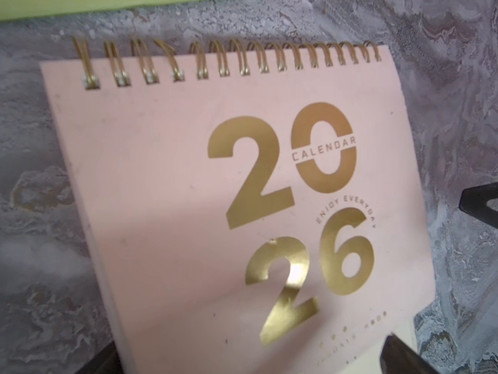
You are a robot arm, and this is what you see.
The peach-pink spiral-bound calendar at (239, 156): how do the jaws need to move on all three axes to get there? Tell me briefly.
Answer:
Head 0.006m to the left, 0.060m up and 0.027m forward.
